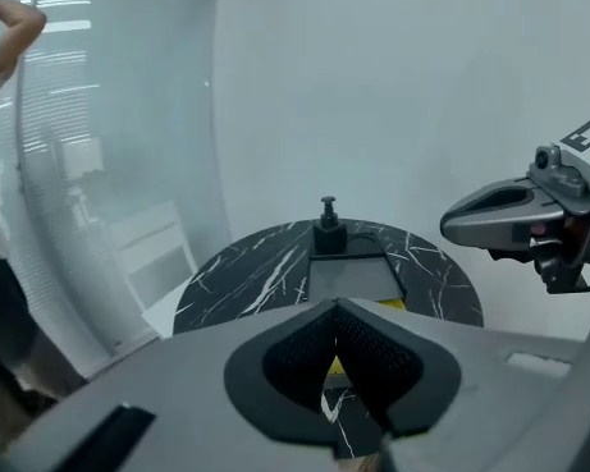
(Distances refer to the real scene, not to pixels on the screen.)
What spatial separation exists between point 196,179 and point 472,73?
1.490 metres

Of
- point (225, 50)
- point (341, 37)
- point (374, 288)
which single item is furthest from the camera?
point (225, 50)

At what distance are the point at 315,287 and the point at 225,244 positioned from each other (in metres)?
1.161

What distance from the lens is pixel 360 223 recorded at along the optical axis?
81.5 centimetres

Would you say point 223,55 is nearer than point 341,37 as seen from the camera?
No

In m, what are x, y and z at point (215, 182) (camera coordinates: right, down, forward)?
(-0.536, -0.340, 1.247)

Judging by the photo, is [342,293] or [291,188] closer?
[342,293]

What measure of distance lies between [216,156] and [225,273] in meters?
0.947

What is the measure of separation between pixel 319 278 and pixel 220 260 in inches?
15.12

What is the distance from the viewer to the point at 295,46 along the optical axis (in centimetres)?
72.4

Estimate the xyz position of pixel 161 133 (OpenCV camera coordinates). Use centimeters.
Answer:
(-77.6, -53.1, 92.5)

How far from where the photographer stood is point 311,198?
101.0cm

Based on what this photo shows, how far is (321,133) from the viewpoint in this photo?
835 millimetres

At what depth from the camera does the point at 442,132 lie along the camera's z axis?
51.0cm

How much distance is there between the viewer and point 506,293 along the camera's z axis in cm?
54.4

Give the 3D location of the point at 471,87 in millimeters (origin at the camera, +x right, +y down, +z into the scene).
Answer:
(594, -499, 364)

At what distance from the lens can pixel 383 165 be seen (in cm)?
71.5

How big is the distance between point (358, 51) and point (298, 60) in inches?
13.20

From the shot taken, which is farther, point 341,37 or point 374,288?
point 341,37

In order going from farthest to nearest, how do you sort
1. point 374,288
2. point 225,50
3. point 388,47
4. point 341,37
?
point 225,50
point 341,37
point 388,47
point 374,288

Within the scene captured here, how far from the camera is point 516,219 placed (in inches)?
3.43

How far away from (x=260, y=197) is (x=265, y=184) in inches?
3.96

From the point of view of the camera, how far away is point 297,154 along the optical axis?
37.79 inches
